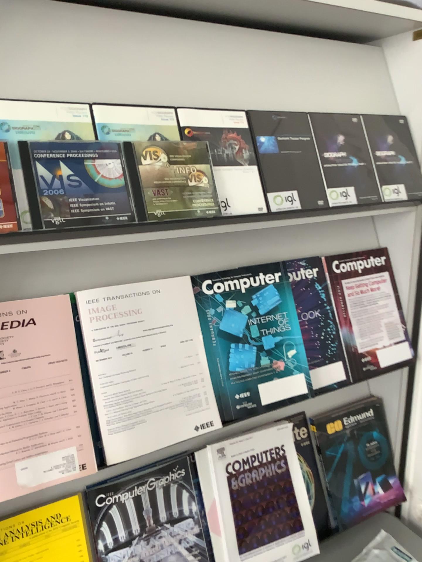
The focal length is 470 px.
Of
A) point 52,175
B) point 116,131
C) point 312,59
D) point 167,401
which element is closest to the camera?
point 52,175

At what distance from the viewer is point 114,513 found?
0.86 m

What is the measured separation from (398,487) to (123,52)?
1169mm

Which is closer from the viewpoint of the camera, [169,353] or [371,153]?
[169,353]

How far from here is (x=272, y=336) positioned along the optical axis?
90cm

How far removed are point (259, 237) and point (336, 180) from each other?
19 centimetres

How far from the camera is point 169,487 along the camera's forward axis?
901 mm

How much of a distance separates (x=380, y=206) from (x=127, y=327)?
1.78ft

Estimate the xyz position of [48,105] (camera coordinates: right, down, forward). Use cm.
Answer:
(-23, -24, 66)

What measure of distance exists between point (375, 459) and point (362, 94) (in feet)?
2.80

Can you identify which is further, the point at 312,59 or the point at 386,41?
the point at 386,41

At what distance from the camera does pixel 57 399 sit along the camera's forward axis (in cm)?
71

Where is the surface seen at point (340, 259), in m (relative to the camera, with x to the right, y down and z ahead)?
(0.29, -0.04, 1.04)

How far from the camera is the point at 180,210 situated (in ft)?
2.33

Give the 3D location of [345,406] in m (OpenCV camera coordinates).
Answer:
(0.33, 0.32, 1.15)

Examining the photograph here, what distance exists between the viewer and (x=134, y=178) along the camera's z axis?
69cm

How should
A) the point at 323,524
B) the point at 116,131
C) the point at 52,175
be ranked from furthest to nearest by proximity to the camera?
the point at 323,524, the point at 116,131, the point at 52,175

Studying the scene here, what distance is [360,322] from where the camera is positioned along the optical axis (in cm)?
103

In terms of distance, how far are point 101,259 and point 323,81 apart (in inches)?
22.4

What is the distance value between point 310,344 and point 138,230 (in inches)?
17.8

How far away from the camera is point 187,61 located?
80 centimetres

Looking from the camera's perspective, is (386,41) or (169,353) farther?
(386,41)

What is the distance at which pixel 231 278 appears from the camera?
0.89 meters
